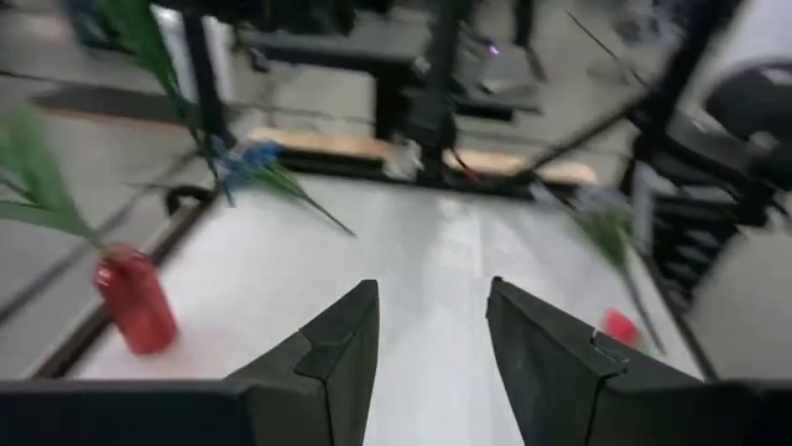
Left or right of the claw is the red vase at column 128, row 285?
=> Left
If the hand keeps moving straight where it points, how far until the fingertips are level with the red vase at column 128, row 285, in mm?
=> Approx. 258 millimeters
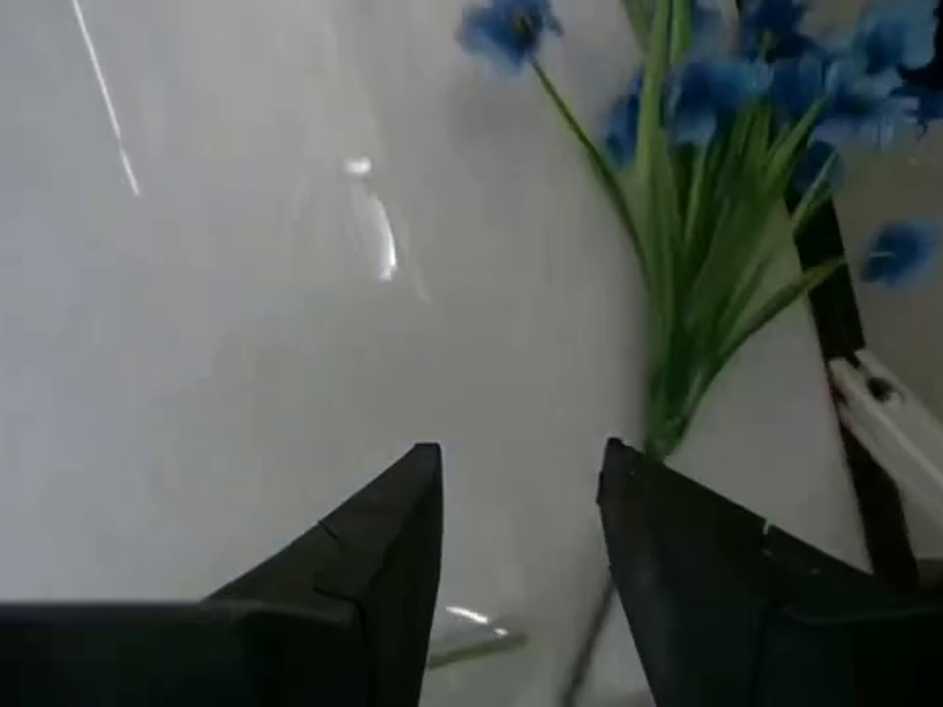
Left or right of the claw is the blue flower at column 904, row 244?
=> Right
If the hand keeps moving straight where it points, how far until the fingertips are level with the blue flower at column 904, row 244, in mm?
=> Approx. 184 millimeters
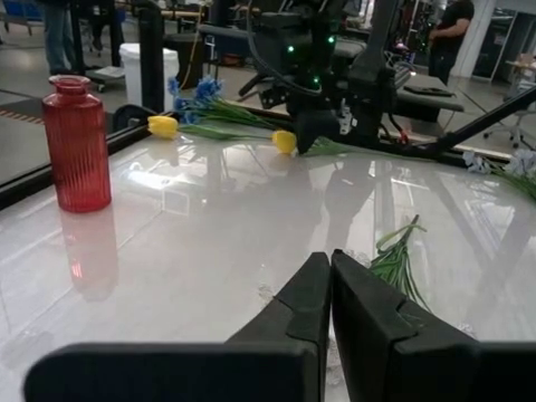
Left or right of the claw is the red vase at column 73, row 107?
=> Left
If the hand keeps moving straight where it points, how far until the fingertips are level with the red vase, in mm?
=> Approx. 253 millimeters
